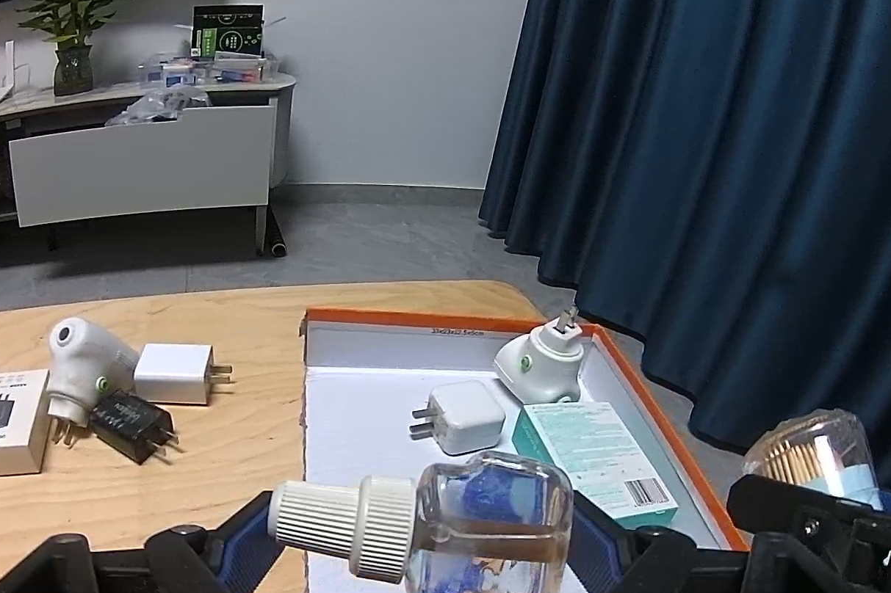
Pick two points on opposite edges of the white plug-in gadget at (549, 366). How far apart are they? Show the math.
Real size ≈ 6.0 cm
Edges: (509, 389), (584, 348)
Apparent size = √((584 - 509)² + (389 - 348)²) = 85 px
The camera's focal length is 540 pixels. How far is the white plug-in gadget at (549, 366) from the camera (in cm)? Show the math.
Depth = focal length × real size / apparent size = 540 × 6.0 / 85 = 38.1 cm
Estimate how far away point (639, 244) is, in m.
1.187
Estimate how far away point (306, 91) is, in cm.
145.7
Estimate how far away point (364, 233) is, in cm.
156.0
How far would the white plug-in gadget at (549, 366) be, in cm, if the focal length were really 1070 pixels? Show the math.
Depth = focal length × real size / apparent size = 1070 × 6.0 / 85 = 75.5 cm
